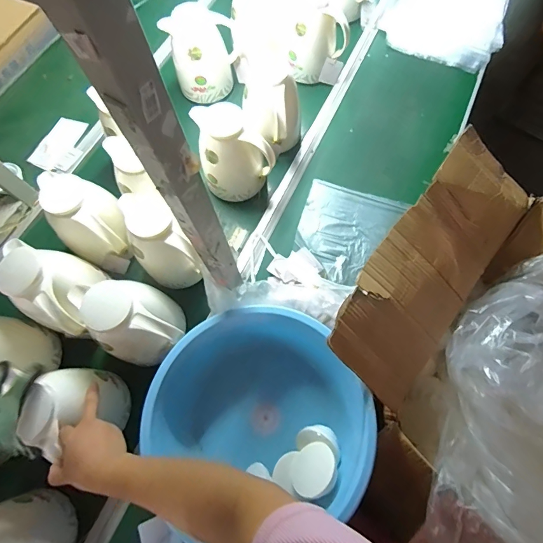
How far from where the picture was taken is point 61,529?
662 mm

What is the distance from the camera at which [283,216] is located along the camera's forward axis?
890 millimetres

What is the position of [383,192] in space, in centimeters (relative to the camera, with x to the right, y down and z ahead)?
(28.0, -19.8, 90.1)

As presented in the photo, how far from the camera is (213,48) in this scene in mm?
922

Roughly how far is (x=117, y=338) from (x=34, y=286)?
0.531 ft

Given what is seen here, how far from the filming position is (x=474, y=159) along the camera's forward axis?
717 mm

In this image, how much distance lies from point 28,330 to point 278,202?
1.905 ft

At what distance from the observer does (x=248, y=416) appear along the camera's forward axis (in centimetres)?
74.4

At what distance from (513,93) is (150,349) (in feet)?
5.747

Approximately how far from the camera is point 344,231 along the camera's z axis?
87.4cm

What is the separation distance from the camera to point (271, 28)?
0.939 m

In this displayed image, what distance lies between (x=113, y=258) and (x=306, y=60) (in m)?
0.706

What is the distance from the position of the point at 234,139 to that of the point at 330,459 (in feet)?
2.007

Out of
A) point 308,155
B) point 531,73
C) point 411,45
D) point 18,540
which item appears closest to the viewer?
point 18,540

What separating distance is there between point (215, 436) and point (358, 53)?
1.091 metres

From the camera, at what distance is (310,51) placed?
0.933 meters

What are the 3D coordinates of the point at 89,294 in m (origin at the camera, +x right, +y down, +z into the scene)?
(-0.298, 0.036, 0.622)

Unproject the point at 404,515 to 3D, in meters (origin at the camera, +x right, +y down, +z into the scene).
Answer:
(0.260, 0.473, 0.748)

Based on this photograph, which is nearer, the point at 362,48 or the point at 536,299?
the point at 536,299

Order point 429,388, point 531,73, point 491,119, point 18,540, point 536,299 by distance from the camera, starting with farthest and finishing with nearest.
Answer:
point 491,119, point 531,73, point 429,388, point 536,299, point 18,540

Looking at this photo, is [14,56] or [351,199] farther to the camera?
[14,56]

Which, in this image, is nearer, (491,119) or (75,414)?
(75,414)

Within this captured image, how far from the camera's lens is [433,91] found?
3.273 ft
